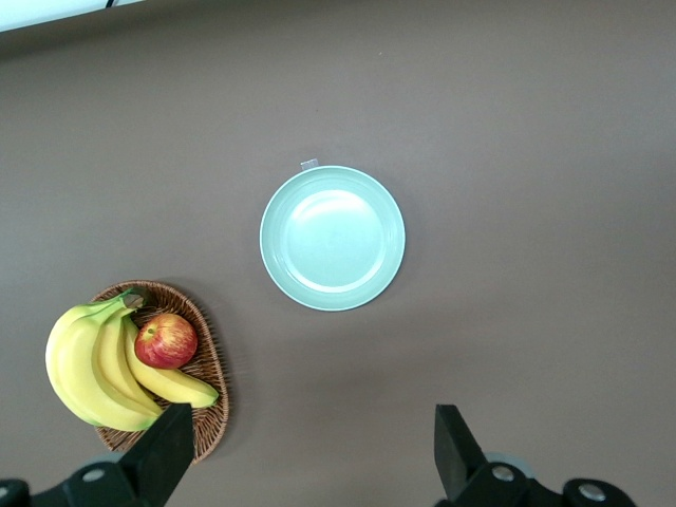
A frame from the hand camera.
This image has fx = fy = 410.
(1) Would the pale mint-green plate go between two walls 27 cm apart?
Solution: yes
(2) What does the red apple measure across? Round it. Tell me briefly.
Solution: The red apple measures 8 cm across.
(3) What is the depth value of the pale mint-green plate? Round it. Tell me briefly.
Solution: The pale mint-green plate has a depth from the camera of 57 cm.
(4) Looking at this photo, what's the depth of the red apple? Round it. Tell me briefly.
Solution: From the viewpoint of this photo, the red apple is 53 cm away.
